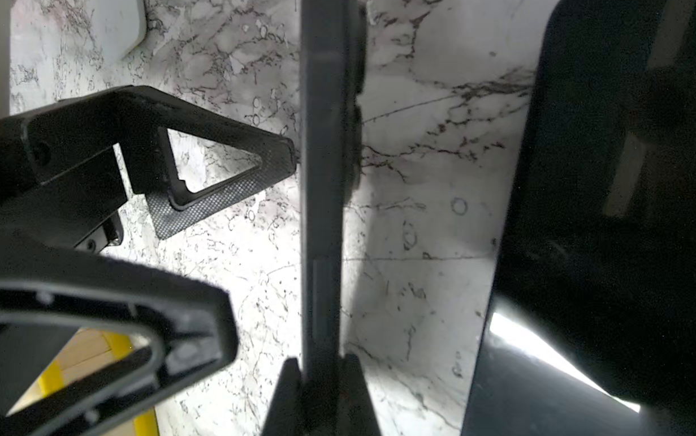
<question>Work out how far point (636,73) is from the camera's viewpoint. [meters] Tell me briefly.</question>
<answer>0.089 metres from the camera.</answer>
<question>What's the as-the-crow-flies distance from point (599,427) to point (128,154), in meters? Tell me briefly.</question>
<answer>Straight line: 0.184 metres.</answer>
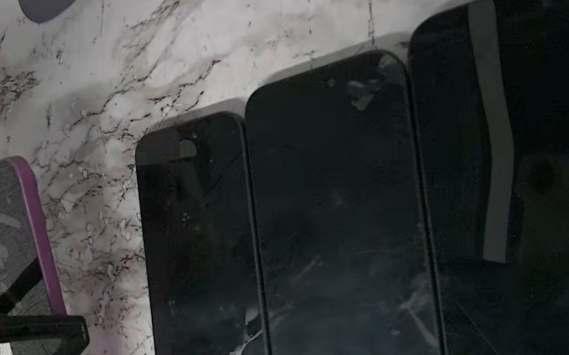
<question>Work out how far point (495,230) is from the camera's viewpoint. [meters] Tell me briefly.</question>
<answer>0.177 metres from the camera.</answer>
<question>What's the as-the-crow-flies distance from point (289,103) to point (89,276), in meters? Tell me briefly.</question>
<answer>Straight line: 0.164 metres.</answer>
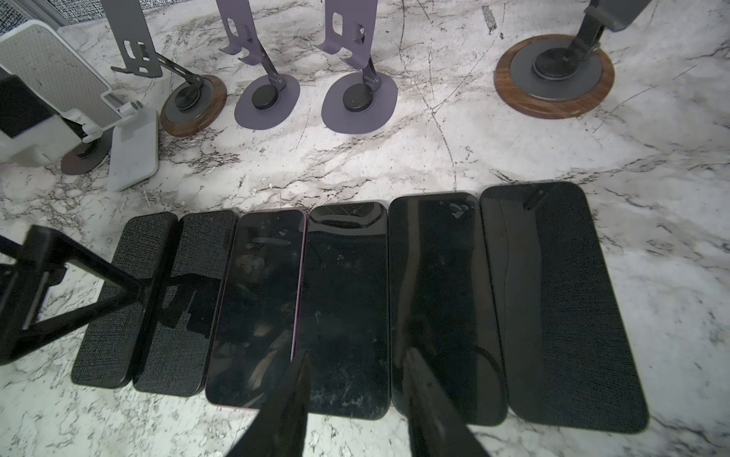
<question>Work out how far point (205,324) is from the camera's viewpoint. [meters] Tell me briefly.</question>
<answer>0.215 metres from the camera.</answer>
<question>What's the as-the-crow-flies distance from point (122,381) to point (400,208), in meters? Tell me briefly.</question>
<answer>Straight line: 0.267 metres.</answer>
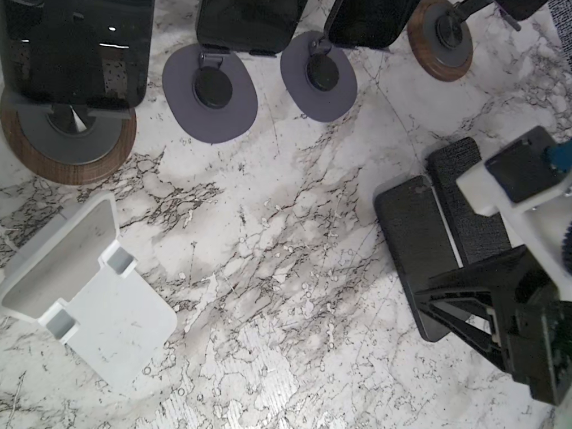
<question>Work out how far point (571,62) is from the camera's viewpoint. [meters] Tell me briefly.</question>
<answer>0.686 metres from the camera.</answer>
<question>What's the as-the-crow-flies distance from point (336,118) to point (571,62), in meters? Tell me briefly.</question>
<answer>Straight line: 0.488 metres.</answer>
